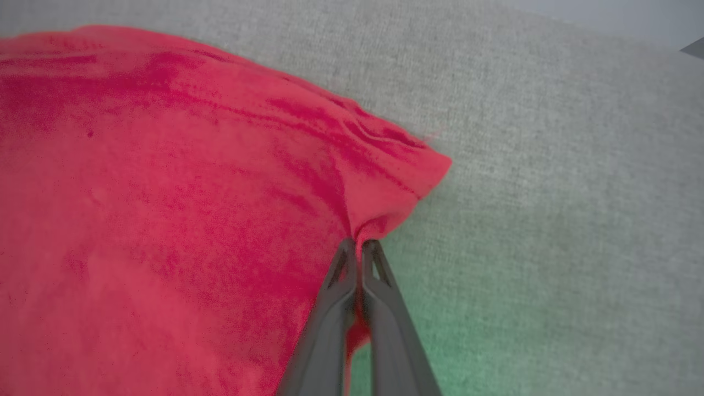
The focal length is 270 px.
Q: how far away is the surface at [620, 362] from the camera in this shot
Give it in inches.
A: Its depth is about 4.7 in.
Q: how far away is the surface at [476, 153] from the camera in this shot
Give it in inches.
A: Its depth is about 5.3 in.
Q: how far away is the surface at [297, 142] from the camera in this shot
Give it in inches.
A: Its depth is about 5.1 in.
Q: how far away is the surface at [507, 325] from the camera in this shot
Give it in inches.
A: Its depth is about 4.8 in.
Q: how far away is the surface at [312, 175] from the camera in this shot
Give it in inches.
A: Its depth is about 5.0 in.
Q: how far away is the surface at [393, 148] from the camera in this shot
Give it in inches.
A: Its depth is about 4.7 in.
